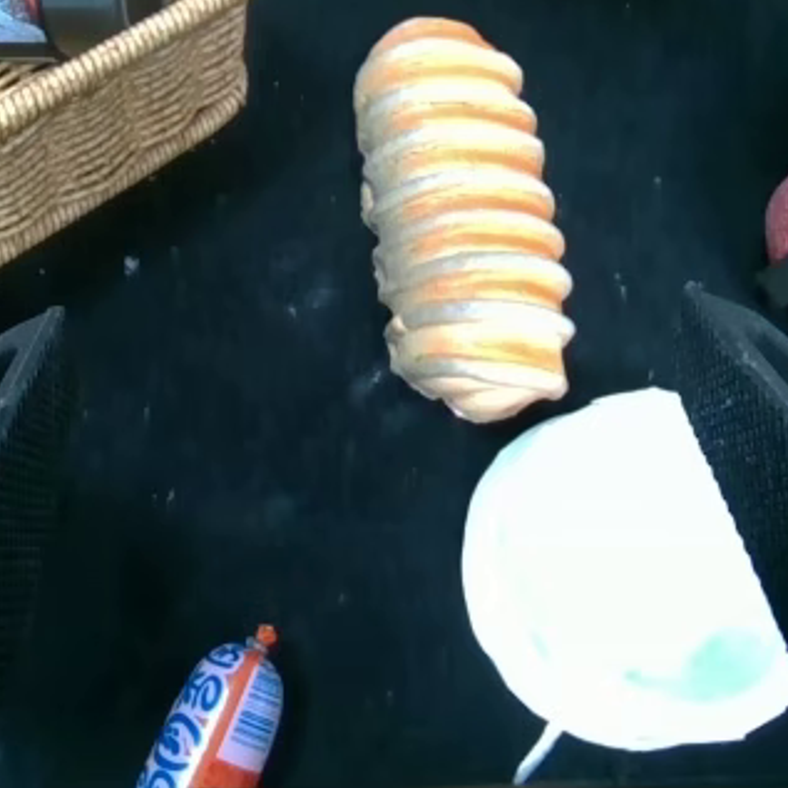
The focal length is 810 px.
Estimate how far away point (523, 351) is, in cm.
23.6
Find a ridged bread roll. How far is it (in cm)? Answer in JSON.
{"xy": [466, 207], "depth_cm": 25.0}
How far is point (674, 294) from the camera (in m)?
0.293
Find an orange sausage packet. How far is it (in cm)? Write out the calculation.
Position in the image: (217, 719)
Opposite edges: (178, 697), (275, 742)
Span in the image = √((275 − 178)² + (742 − 697)²) = 107 px
True span ≈ 2.8 cm
Depth = focal length × true span / span in the image = 810 × 2.8 / 107 = 21.2 cm
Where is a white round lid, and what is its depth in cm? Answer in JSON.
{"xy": [620, 570], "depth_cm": 24.7}
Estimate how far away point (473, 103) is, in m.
0.263
